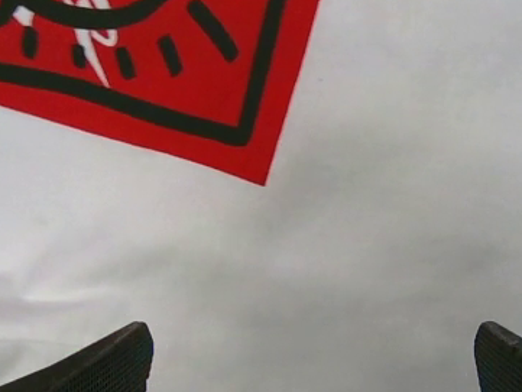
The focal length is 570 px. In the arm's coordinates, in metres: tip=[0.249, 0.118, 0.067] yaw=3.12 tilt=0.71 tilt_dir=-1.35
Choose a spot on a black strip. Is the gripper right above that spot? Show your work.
Black strip: at (198, 10)
Spot straight below the gripper: (347, 284)
Offset right in the picture ≈ -0.053 m
Offset up in the picture ≈ 0.096 m
Picture right, in the arm's axes = (cos(yaw), sin(yaw)) = (cos(3.12), sin(3.12)) = (-1.000, 0.022)
Picture up, in the arm's axes = (-sin(yaw), cos(yaw)) = (-0.022, -1.000)
Move = offset right × picture right + offset up × picture up = -0.053 × (-1.000, 0.022) + 0.096 × (-0.022, -1.000) = (0.051, -0.097) m
Goal = tip + move = (0.249, 0.118) + (0.051, -0.097) = (0.300, 0.021) m
Length of the move = √(0.051² + (-0.097)²) = 0.110 m
Lined up (within 0.02 m)? 0.110 ≥ 0.02, so no
